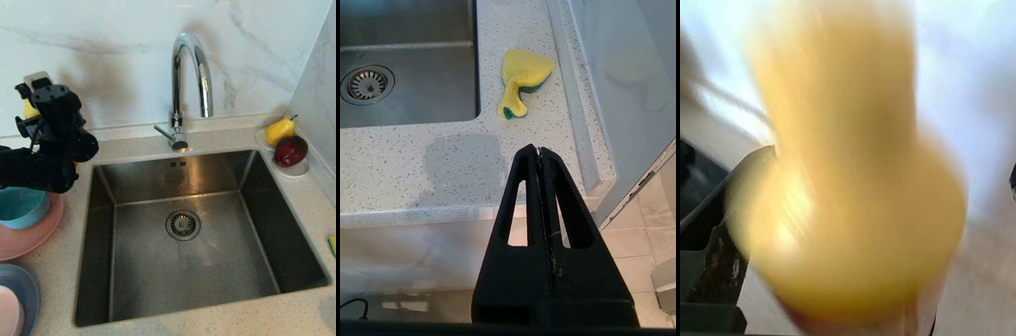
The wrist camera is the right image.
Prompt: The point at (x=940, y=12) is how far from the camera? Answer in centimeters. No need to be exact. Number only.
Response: 20

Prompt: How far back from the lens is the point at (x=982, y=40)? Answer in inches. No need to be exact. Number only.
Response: 8

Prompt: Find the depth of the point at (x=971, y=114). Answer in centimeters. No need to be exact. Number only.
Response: 22

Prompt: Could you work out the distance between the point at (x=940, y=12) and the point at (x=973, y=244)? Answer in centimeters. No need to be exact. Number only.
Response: 20

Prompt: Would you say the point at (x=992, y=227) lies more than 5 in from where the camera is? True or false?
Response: true

